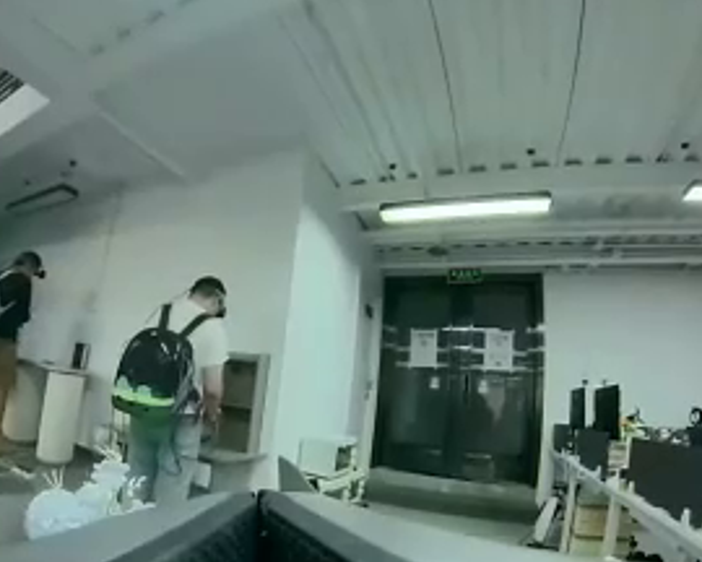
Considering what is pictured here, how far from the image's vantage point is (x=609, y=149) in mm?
2832

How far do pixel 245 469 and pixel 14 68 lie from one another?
2.83m

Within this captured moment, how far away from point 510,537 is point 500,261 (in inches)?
111.25

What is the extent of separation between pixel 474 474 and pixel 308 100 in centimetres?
425.8

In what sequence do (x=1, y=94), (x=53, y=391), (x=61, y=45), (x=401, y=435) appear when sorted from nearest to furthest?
(x=61, y=45), (x=53, y=391), (x=1, y=94), (x=401, y=435)

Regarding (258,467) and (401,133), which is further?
(401,133)

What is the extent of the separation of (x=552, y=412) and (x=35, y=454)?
5130 mm

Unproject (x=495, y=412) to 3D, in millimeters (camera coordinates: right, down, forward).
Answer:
(1725, 1503, 4515)

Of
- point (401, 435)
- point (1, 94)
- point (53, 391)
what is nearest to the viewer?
point (53, 391)

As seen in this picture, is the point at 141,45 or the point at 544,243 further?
the point at 544,243

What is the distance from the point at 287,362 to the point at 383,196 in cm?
174.3

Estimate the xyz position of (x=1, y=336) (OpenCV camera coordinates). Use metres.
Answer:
(-2.718, 0.428, 2.301)

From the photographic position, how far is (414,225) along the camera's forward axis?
4194 millimetres

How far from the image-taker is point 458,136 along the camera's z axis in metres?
2.84

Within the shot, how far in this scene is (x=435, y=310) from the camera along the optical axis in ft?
16.53

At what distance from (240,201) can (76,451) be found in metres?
2.53

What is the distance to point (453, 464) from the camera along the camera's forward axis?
4.44 m

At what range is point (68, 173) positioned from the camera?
10.199ft

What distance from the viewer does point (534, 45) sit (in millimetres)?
2023

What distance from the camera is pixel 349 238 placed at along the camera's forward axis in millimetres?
3830

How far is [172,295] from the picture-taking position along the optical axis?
9.265 feet

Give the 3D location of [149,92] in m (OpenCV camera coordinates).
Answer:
(-1.304, -1.315, 2.296)

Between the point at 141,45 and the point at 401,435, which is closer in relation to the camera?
the point at 141,45
